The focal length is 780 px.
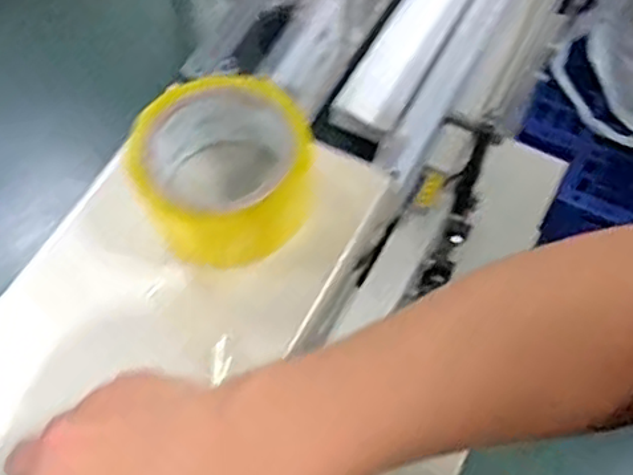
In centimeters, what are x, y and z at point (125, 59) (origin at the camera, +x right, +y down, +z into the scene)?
(-51.4, -48.0, 207.5)

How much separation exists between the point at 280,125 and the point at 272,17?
266 mm

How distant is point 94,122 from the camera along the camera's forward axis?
2233 millimetres

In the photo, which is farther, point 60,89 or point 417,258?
point 60,89

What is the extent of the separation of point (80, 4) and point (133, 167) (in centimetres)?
186.5

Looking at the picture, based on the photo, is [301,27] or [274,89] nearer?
[274,89]

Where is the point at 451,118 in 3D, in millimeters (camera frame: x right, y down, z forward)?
(109, -96, 627)

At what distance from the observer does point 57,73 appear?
85.69 inches

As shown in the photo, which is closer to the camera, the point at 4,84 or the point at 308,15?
the point at 308,15

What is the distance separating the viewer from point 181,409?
0.31 m

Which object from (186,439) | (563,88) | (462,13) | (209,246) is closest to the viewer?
(186,439)

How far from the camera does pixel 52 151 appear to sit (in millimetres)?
2334

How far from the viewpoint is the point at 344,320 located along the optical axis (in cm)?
67.1

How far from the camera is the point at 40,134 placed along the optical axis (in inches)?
90.04

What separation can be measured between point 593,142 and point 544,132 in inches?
3.78

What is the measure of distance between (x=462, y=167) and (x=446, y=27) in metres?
0.12

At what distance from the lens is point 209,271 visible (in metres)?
0.45

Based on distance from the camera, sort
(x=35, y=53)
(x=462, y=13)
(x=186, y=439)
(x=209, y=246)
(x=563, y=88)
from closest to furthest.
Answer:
(x=186, y=439), (x=209, y=246), (x=462, y=13), (x=563, y=88), (x=35, y=53)

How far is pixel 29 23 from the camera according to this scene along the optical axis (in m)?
2.18

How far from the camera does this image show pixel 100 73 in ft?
6.91

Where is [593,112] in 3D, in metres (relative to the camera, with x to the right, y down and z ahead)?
(0.524, -0.237, 1.469)

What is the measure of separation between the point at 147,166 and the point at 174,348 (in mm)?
106
